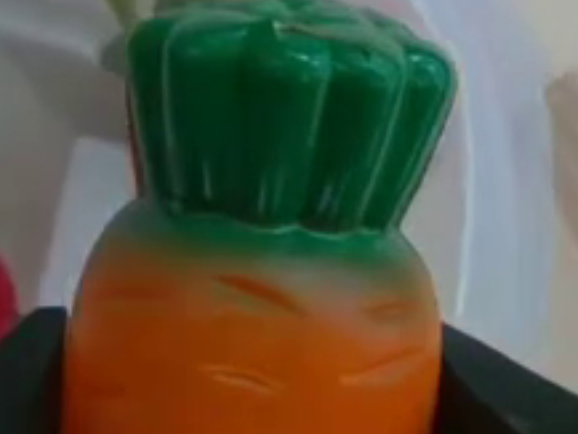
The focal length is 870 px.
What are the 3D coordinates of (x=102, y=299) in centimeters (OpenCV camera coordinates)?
(-1.8, 0.8, 8.2)

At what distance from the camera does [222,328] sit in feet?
0.25

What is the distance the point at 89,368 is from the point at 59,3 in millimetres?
89

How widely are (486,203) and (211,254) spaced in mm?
115

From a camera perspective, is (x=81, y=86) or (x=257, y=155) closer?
(x=257, y=155)

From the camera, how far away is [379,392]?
0.266 feet

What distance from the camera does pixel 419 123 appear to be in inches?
3.34

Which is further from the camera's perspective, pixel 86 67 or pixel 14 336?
pixel 86 67

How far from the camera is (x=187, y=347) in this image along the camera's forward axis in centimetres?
7.7

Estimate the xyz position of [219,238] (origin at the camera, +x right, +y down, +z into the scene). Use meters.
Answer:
(-0.007, 0.002, 0.081)

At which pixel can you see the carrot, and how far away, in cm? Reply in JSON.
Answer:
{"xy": [246, 384], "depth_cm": 7.7}

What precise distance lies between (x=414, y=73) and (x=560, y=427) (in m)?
0.03

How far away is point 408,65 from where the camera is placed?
3.28 inches

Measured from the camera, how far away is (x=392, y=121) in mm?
82

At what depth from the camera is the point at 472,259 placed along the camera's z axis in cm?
18.6

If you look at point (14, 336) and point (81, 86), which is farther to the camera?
point (81, 86)

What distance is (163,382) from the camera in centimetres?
7.7
